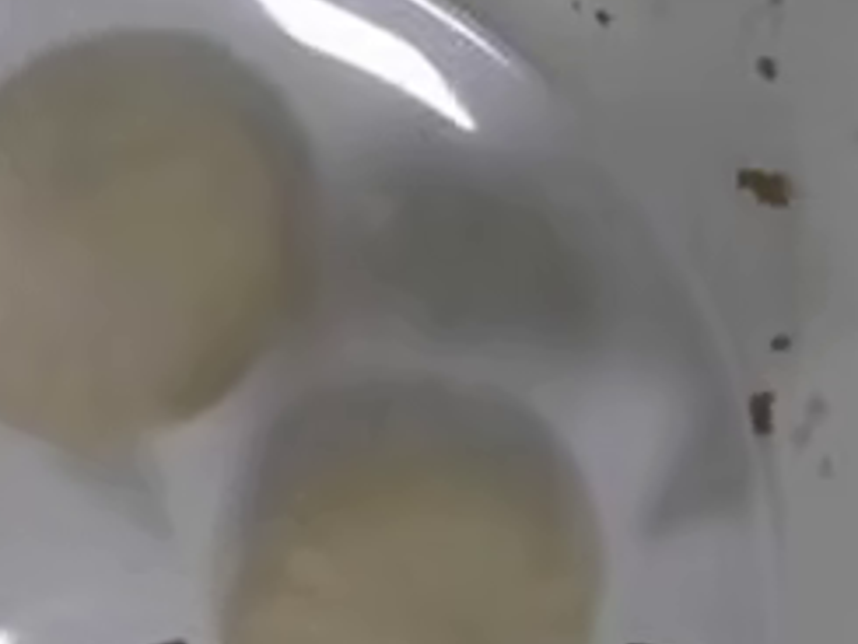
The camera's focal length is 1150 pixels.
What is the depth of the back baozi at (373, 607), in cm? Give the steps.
True size ≈ 8.4 cm
Edges: (225, 607), (597, 607)
Apparent size = 597 - 225 = 372 px
Distance from the camera = focal length * true size / apparent size = 1150 * 8.4 / 372 = 26.0 cm
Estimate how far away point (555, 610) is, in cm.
26.0
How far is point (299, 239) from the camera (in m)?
0.252
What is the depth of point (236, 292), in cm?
25.1
